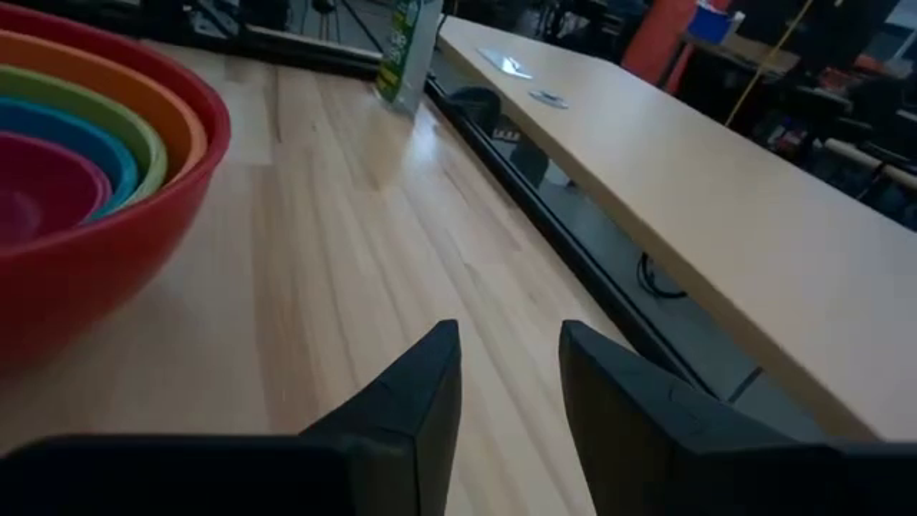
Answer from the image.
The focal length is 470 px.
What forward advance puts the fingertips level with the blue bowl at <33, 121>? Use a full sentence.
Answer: Counting only the direction the gripper points, the blue bowl at <33, 121> is ahead of the jaw tips by 0.16 m.
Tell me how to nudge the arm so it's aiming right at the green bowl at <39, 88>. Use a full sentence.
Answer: To aim the arm at the green bowl at <39, 88>, jog it 0.24 m to the left and 0.06 m up.
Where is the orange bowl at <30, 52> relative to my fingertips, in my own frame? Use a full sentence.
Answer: The end effector reaches the orange bowl at <30, 52> with its fingertips after moving 0.25 m to the left, 0.07 m up and 0.19 m forward.
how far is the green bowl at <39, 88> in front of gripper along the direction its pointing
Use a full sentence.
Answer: Projected onto the approach axis, the distance from the fingertips to the green bowl at <39, 88> comes to 0.17 m.
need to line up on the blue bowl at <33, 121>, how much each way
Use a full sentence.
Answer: Relative to where the gripper currently aims, the blue bowl at <33, 121> lies 0.24 m to the left and 0.04 m up.
